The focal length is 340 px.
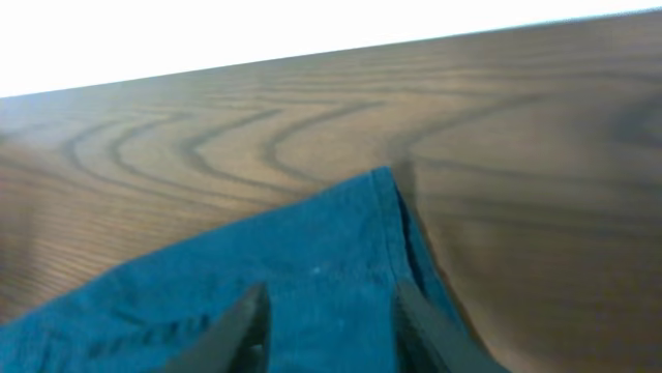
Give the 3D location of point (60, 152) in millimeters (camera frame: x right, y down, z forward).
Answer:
(-321, -39, 398)

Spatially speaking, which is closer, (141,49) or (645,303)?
(645,303)

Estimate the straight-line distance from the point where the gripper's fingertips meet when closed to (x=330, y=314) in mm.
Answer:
113

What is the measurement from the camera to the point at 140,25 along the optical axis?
32.5cm

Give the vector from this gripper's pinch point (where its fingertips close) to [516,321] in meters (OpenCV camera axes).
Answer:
(0.094, 0.033, 0.071)

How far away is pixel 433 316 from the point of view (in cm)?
7.1

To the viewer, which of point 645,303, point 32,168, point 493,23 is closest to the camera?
point 645,303

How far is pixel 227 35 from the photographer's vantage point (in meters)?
0.32

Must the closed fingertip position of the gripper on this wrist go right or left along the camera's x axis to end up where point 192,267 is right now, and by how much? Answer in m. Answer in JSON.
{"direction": "left", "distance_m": 0.099}

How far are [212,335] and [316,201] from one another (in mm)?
176

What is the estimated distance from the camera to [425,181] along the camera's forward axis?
0.22 meters

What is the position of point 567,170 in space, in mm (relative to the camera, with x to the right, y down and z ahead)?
(136, -8, 188)

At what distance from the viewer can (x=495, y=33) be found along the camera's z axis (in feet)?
0.81

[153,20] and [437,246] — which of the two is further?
[153,20]

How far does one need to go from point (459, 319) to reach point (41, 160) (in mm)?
488

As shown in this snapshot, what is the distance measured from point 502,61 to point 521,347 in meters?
0.18

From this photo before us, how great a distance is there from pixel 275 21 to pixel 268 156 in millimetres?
118

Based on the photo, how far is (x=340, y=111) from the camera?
0.880ft

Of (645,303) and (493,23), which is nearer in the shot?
(645,303)

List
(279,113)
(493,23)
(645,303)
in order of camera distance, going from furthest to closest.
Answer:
(279,113), (493,23), (645,303)

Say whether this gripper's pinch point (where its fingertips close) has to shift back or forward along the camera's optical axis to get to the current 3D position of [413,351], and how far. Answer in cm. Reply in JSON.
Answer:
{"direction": "back", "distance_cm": 2.0}

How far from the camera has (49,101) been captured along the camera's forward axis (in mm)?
472

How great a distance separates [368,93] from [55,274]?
1.063ft

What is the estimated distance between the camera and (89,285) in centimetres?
27.6

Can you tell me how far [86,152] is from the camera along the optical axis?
1.238 ft

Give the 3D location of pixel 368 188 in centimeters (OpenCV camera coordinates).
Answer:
(2.8, 0.2, 22.8)

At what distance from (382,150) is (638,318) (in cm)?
15.9
